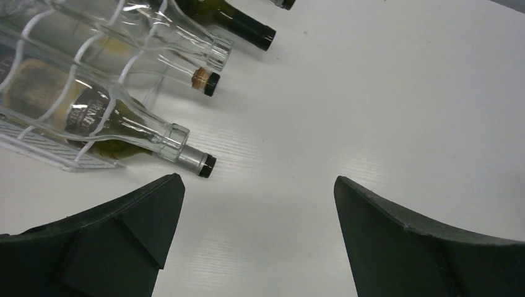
Q: Judging by the image, which way, down or up, should the rack at (x=22, y=139) go to reach the dark labelled bottle at (x=210, y=12)?
A: Up.
Q: quick one: does the dark labelled bottle at (x=210, y=12) move right or left to get to the rack at (x=22, y=139)?
A: Left.
Q: In terms of distance from the camera, is the dark labelled bottle at (x=210, y=12) closer or farther than the rack at (x=22, y=139)?
A: Farther.
